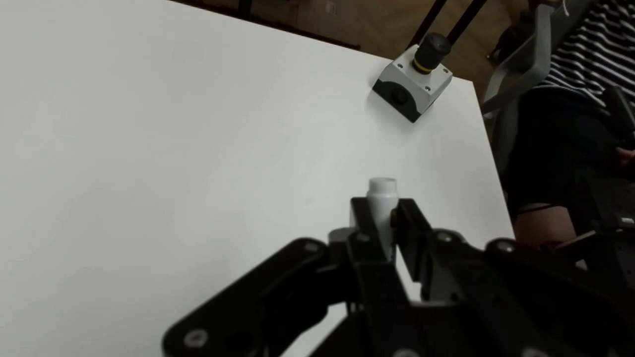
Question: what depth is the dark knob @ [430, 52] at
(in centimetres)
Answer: 46.6 centimetres

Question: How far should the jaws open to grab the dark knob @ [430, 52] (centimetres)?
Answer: 3.5 centimetres

